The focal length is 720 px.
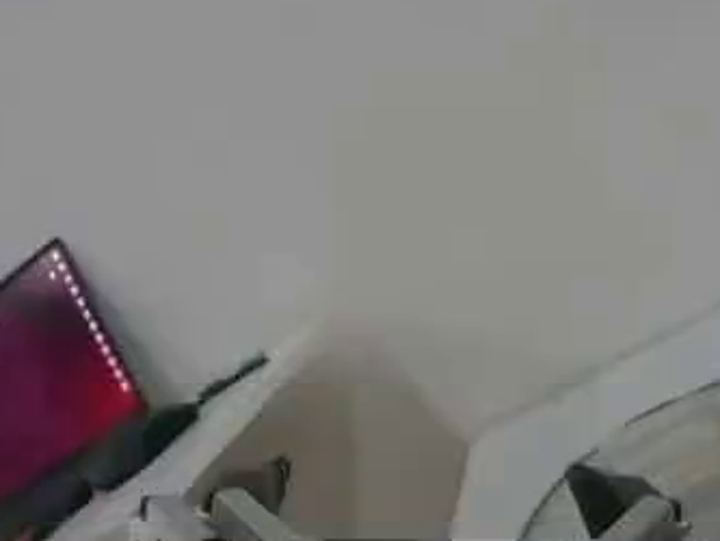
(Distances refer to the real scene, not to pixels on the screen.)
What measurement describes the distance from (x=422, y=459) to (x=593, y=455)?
0.281 metres

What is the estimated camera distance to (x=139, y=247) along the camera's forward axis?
853mm

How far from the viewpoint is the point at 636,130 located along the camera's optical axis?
652mm

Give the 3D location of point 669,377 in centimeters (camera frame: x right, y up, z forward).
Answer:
(27.9, -9.7, 62.6)

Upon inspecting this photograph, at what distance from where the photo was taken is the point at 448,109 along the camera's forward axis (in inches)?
27.44

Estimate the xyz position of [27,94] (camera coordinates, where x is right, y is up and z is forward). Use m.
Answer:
(-0.375, 0.198, 0.831)

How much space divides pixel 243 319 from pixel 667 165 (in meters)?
0.488

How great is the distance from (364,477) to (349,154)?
39.4 centimetres

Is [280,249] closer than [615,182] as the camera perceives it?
No

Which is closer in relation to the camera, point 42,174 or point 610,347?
point 610,347

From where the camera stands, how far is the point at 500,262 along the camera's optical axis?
0.732 metres

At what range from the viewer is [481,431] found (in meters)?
0.804

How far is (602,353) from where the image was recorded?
73.2 centimetres

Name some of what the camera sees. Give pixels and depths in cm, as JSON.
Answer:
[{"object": "laptop", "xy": [11, 397], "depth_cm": 93.7}]

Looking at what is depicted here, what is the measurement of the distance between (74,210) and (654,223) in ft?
2.127

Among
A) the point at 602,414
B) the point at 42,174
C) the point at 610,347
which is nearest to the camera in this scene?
the point at 602,414

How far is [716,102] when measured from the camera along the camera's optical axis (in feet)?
2.050

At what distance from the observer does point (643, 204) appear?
67.2 centimetres
